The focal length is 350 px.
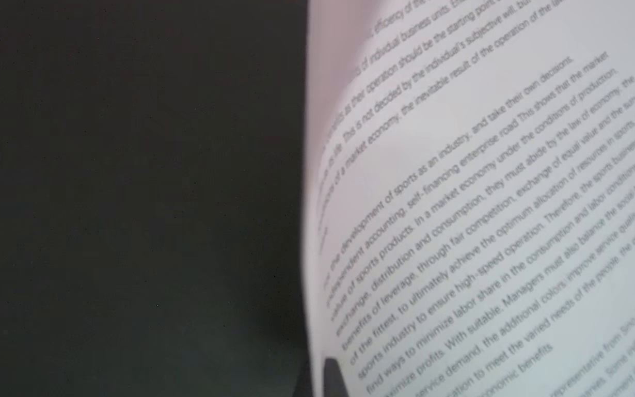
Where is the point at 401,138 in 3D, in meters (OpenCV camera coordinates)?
(0.033, -0.022, 0.133)

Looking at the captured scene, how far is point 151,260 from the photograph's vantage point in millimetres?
138

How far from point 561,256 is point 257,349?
121mm

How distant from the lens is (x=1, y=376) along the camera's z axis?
135 millimetres

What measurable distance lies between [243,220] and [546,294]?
11.7 centimetres

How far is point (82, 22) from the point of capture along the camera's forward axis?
140 millimetres

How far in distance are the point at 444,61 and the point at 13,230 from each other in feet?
0.59

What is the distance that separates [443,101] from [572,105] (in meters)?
0.05

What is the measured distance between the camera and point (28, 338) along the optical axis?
135 millimetres

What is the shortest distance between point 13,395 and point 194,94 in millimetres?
127

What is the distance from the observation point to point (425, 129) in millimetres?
132

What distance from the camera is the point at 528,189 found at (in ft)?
0.43

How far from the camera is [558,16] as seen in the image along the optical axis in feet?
0.45

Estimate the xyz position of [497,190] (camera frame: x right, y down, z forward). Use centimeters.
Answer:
(6.8, -0.3, 13.1)

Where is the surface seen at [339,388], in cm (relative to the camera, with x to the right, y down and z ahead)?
(0.5, 4.0, 8.1)

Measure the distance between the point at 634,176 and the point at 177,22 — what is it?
19.3 centimetres

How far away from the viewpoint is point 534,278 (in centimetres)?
13.0

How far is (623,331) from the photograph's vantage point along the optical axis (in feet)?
0.43
